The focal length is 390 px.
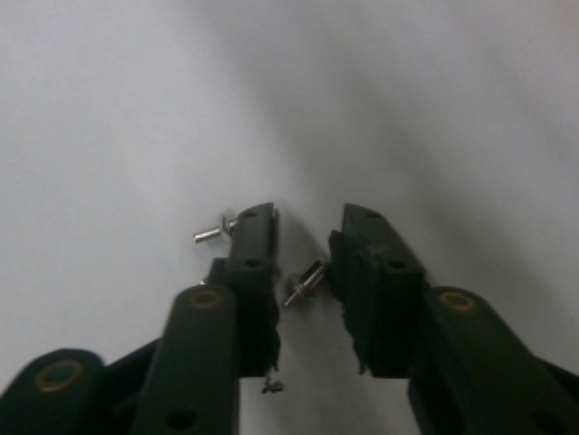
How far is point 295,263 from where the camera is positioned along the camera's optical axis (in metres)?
0.113

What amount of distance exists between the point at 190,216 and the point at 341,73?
0.208ft

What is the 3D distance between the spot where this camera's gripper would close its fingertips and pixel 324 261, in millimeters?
10

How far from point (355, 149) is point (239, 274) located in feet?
0.204

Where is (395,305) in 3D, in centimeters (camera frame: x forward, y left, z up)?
(6.9, -1.8, -1.5)

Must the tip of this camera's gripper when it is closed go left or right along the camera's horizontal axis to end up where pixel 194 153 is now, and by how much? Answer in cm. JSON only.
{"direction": "left", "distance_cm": 3.2}

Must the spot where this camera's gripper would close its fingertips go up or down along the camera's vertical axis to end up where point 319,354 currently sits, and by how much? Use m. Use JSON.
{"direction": "down", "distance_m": 0.032}

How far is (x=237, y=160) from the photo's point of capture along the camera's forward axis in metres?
0.117

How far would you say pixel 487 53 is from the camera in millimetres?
125

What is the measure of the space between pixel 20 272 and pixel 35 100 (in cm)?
5.3

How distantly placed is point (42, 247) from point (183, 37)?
77 millimetres

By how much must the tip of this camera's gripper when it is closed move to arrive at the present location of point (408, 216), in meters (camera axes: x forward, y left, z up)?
(0.004, -0.031, 0.007)

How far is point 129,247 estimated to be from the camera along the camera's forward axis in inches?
4.42

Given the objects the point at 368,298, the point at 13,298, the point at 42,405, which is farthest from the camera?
the point at 13,298

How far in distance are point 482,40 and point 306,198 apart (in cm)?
7.5

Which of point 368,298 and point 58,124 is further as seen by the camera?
point 58,124

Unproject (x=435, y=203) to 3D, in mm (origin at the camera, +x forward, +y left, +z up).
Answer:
(117, -42, 4)

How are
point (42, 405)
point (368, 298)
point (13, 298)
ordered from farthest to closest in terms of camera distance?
point (13, 298) > point (368, 298) > point (42, 405)

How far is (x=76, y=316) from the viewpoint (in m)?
0.109

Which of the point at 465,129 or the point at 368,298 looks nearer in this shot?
the point at 368,298

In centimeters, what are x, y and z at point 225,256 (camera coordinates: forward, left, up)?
(11.3, 1.9, -1.1)

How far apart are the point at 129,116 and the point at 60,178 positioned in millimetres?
28

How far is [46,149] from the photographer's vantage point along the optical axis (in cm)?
11.6

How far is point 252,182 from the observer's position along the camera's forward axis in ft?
0.382

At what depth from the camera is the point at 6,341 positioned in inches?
4.22

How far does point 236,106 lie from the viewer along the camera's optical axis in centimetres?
12.0
